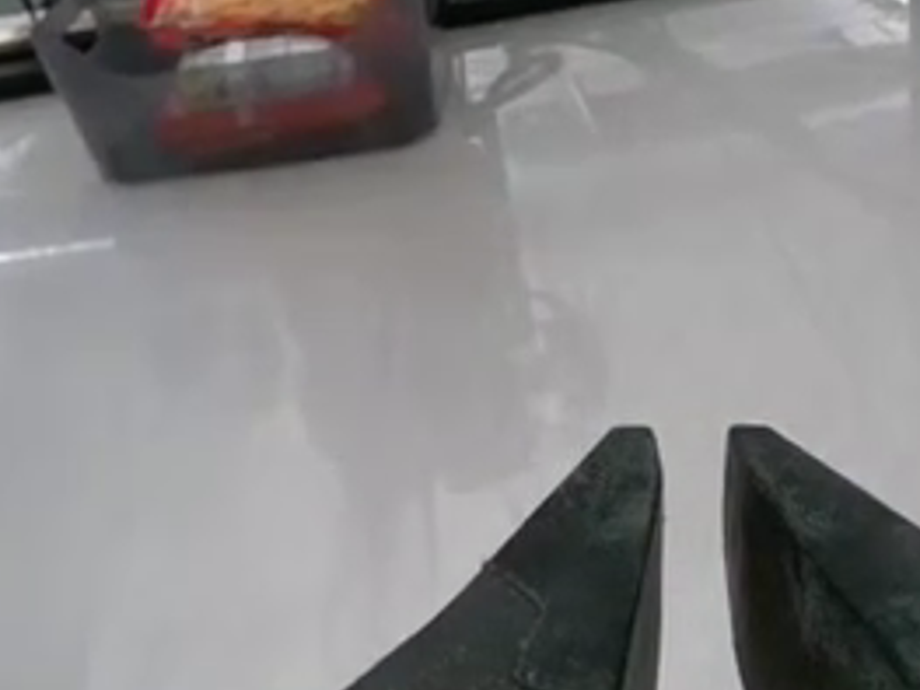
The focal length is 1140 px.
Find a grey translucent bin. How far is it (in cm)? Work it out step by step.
Pixel: (257, 99)
Edge pixels: (52, 84), (427, 33)
Apparent size = sqrt((427 - 52)^2 + (84 - 33)^2) = 378 px
Real size: about 18.7 cm
Distance from the camera = focal length * real size / apparent size = 1140 * 18.7 / 378 = 56.4 cm
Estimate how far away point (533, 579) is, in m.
0.07
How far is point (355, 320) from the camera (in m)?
0.45
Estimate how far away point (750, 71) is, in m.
0.61
